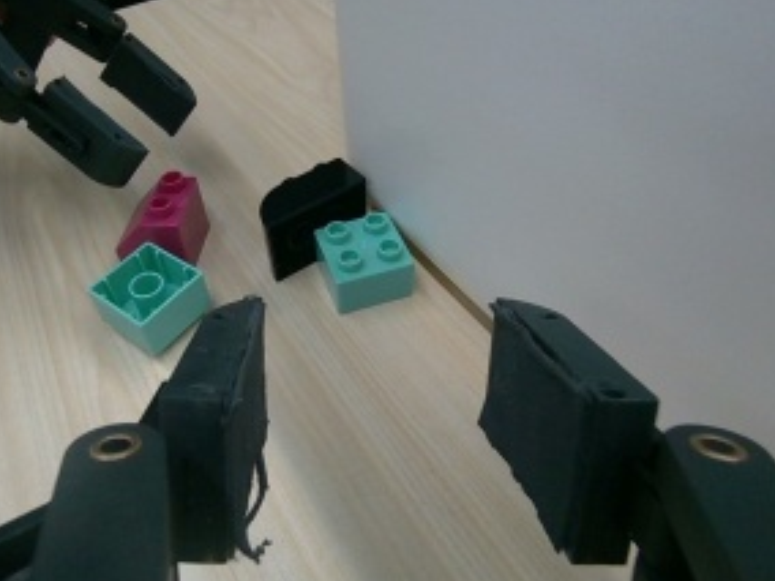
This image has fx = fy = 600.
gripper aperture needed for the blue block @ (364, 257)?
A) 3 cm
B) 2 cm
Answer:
A
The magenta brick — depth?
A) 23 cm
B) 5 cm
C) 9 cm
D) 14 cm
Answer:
A
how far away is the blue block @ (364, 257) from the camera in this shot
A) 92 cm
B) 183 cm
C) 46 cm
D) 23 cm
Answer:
D
